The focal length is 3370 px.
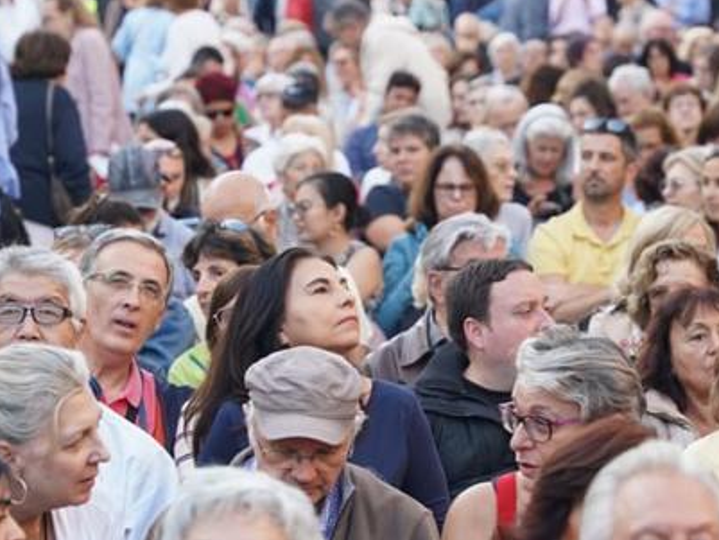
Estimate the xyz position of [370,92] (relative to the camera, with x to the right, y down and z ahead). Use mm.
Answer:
(64, -1046, 19873)

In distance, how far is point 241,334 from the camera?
28.1ft

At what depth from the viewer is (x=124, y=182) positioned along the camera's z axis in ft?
42.5

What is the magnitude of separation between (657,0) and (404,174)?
16.1 m

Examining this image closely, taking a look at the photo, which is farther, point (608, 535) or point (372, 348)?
point (372, 348)

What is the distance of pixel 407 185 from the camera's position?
14486 mm

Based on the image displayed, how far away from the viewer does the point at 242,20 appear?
26.6 metres

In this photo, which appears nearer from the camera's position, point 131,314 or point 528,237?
point 131,314

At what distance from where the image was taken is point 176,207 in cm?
1378

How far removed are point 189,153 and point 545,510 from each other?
7946 mm

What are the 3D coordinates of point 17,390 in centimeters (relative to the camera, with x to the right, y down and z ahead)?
(-72, 25, 707)

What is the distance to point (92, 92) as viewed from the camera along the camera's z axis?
18.3m

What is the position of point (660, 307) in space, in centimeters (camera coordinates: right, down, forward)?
(82, 10, 919)

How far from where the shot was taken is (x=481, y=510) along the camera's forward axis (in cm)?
746

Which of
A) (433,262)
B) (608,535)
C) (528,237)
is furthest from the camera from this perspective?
(528,237)

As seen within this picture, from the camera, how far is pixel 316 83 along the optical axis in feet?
58.8

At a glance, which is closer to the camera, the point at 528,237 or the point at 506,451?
the point at 506,451

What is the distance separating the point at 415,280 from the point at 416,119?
346 centimetres

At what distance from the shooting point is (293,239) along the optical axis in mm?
12943

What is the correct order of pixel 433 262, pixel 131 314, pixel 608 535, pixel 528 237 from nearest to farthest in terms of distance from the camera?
pixel 608 535
pixel 131 314
pixel 433 262
pixel 528 237

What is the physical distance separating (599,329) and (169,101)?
6.58 m

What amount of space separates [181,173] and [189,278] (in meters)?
1.90

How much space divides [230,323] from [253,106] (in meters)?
12.5
